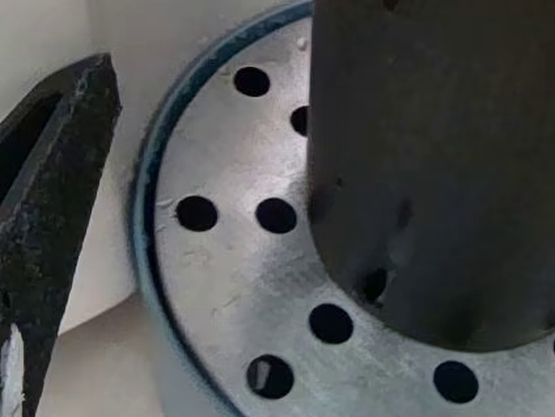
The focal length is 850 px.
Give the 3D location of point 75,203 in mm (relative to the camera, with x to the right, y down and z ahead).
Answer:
(-26, -1, 114)

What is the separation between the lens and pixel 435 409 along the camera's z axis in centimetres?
14.9

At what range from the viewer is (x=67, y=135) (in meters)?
0.113

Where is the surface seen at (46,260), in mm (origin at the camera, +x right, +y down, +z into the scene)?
(-27, 6, 105)

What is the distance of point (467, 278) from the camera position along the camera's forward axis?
0.428ft

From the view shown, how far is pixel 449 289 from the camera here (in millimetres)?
136

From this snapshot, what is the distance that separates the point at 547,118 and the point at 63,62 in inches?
2.82

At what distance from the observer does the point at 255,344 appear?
153mm

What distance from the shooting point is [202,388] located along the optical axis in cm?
14.9

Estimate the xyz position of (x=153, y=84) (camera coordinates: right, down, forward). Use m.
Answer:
(-0.023, -0.024, 0.165)

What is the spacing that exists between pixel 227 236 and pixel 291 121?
3.3 centimetres

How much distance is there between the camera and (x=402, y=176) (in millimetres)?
117

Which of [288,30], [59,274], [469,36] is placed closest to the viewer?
[469,36]

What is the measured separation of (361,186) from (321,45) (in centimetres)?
2.3

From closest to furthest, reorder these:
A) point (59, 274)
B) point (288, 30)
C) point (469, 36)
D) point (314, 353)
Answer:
point (469, 36), point (59, 274), point (314, 353), point (288, 30)

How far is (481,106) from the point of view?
9.6cm

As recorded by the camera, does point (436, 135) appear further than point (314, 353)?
No

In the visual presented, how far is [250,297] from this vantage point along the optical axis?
158 mm

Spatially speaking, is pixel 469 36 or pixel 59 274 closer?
pixel 469 36

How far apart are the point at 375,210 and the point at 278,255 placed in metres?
0.038
